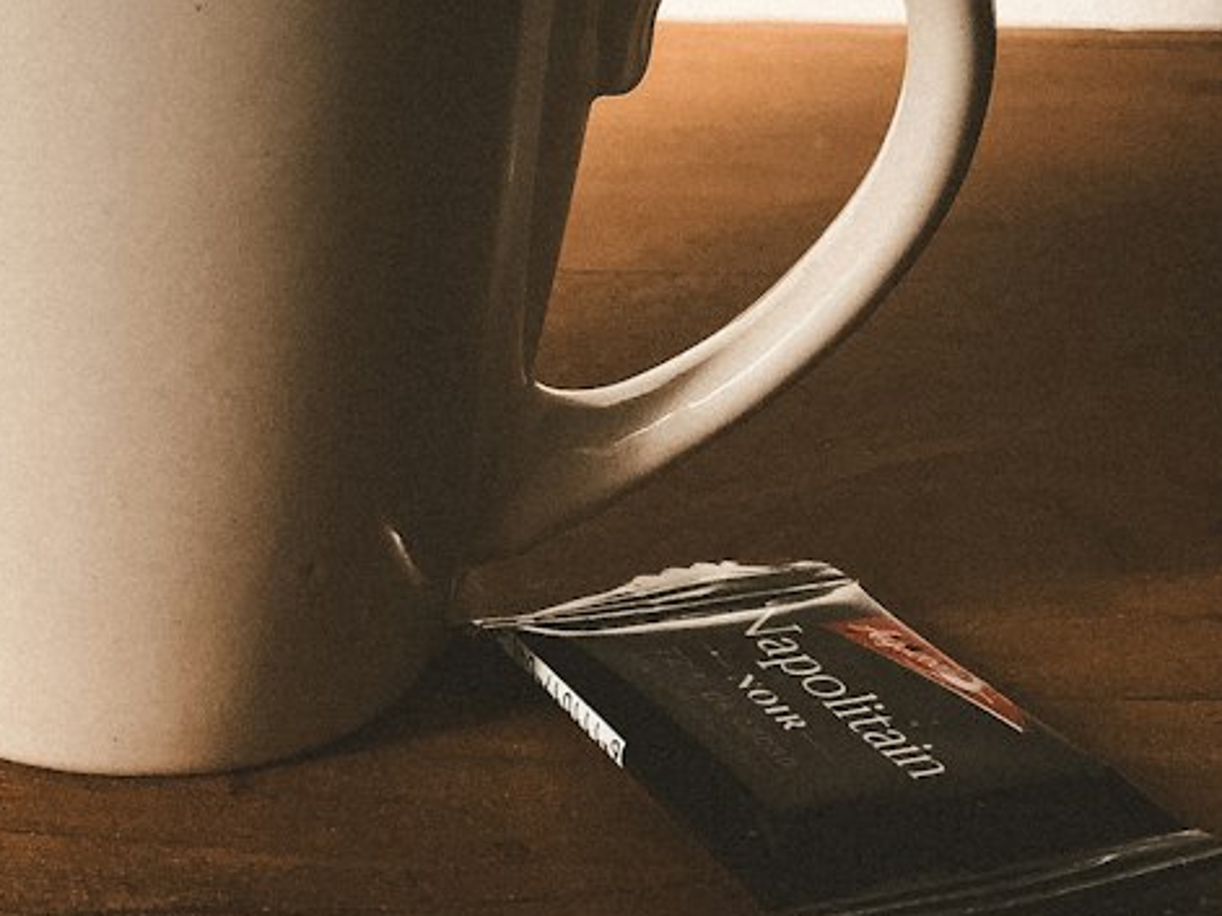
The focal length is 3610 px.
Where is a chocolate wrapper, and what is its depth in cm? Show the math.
Location: (867, 769)
Endpoints: (481, 624), (1207, 914)
Size in pixels = sqrt((1207 - 481)^2 + (914 - 624)^2) = 782 px
Physical size: about 6.8 cm
Depth = focal length * physical size / size in pixels = 3610 * 6.8 / 782 = 31.4 cm
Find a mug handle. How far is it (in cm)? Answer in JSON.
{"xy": [875, 208], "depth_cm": 32.6}
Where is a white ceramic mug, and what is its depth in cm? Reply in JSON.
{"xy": [219, 164], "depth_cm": 30.0}
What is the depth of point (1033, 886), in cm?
30.6
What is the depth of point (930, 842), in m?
0.31
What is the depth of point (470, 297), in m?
0.32
